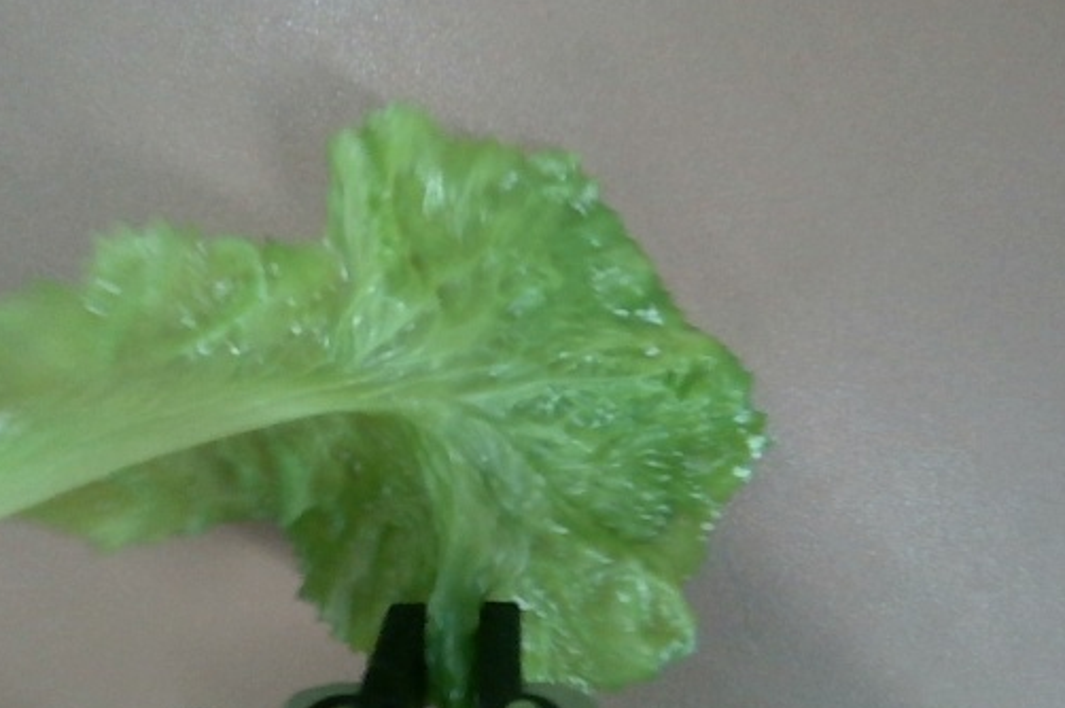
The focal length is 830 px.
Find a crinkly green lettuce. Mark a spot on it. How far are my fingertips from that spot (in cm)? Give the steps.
Where the fingertips would meet: at (451, 684), depth ≈ 16.4 cm
Crinkly green lettuce: at (455, 410), depth ≈ 14.9 cm
Ahead = object depth − fingertip depth = 14.9 − 16.4 = -1.5 cm
Right of the fingertips ≈ 0.2 cm
Down from the fingertips ≈ -5.6 cm
Straight-line distance = √(ahead² + right² + down²) = √((-1.5)² + 0.2² + (-5.6)²) = 5.8 cm
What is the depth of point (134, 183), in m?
0.175
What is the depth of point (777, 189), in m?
0.184
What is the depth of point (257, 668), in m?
0.196
